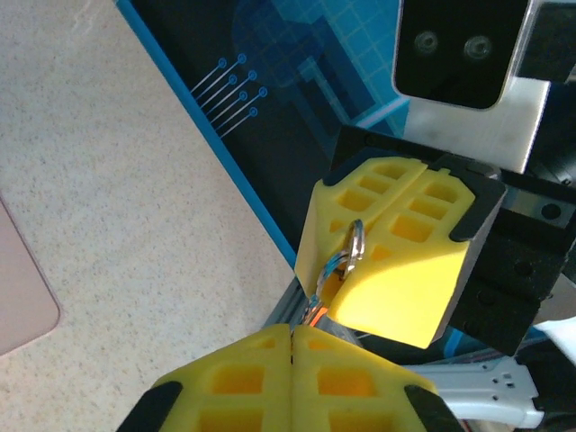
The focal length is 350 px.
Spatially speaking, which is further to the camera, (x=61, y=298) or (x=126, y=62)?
(x=126, y=62)

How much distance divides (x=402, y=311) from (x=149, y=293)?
406mm

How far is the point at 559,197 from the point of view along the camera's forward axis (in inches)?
5.07

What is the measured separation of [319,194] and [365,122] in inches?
21.80

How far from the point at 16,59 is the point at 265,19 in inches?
15.27

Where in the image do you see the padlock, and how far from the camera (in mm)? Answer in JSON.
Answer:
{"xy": [330, 274], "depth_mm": 90}

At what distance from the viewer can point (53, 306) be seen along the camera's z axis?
10.57 inches

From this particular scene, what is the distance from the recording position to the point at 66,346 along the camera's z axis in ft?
1.115

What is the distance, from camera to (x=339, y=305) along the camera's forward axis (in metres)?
0.089

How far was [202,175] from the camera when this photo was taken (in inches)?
24.58

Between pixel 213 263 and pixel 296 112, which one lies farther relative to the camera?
pixel 296 112

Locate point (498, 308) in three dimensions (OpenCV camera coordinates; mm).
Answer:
(82, 36, 135)

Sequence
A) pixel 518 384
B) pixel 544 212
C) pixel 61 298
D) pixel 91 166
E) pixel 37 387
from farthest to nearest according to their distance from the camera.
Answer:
1. pixel 91 166
2. pixel 518 384
3. pixel 61 298
4. pixel 37 387
5. pixel 544 212

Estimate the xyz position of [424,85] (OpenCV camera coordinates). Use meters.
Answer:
(0.054, -0.051, 0.138)

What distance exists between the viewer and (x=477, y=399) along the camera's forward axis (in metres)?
0.379

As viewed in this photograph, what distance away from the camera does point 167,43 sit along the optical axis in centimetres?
70.8

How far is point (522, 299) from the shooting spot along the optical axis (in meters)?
0.132

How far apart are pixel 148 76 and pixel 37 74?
0.207 m
